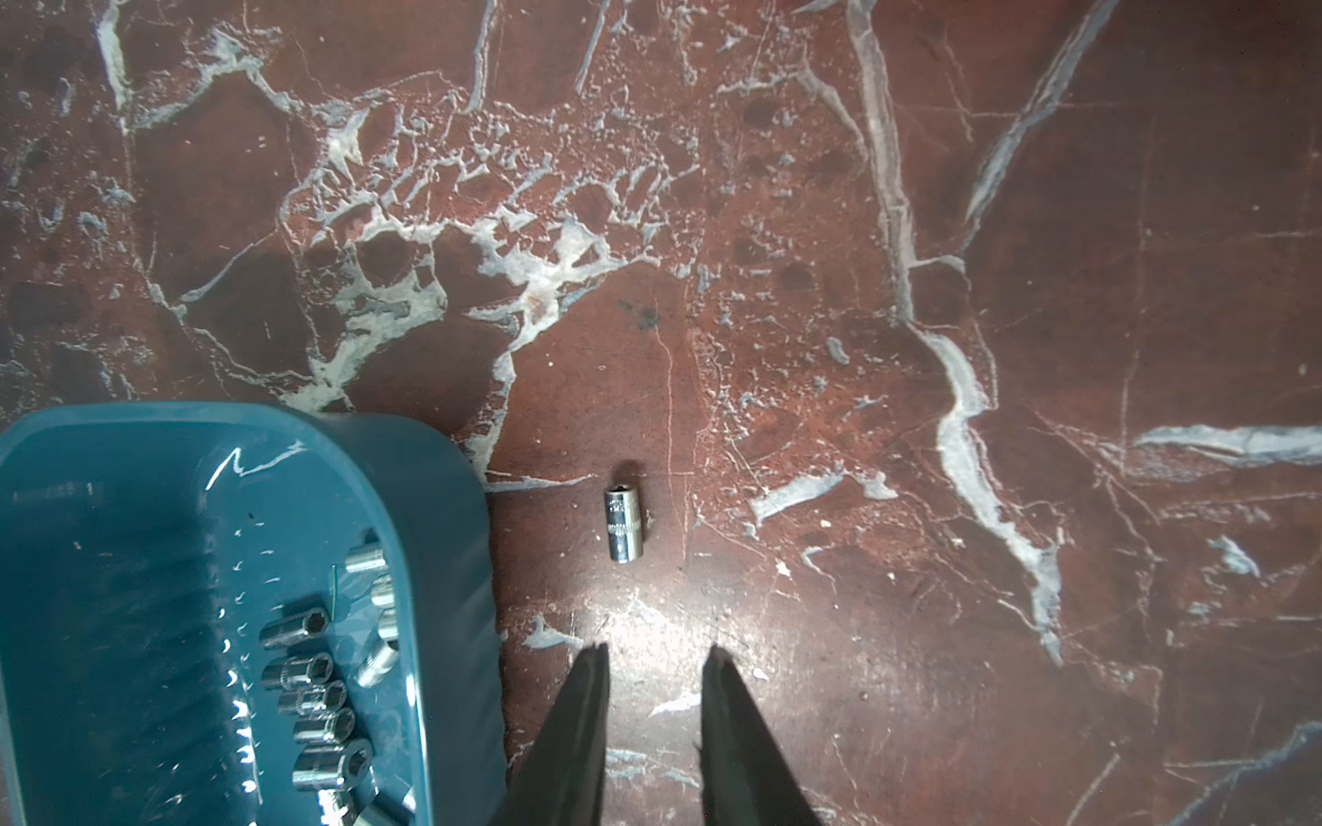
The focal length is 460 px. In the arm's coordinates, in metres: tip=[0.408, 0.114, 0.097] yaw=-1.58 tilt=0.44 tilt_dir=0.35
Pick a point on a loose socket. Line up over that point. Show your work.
Loose socket: pixel (624, 524)
Going straight down, the gripper lands at: (689, 537)
Offset right in the picture: about -0.022 m
Offset up in the picture: about 0.007 m
Picture right, in the arm's axes = (cos(yaw), sin(yaw)) = (cos(-1.58), sin(-1.58)) = (-0.009, -1.000)
Picture up, in the arm's axes = (-sin(yaw), cos(yaw)) = (1.000, -0.009)
Move = offset right * picture right + offset up * picture up = -0.022 * (-0.009, -1.000) + 0.007 * (1.000, -0.009) = (0.007, 0.022) m
Goal = tip + move = (0.408, 0.114) + (0.007, 0.022) = (0.415, 0.136) m
Length of the move = sqrt(0.007^2 + 0.022^2) = 0.023 m
Already lined up (within 0.02 m)? 0.023 >= 0.02, so no
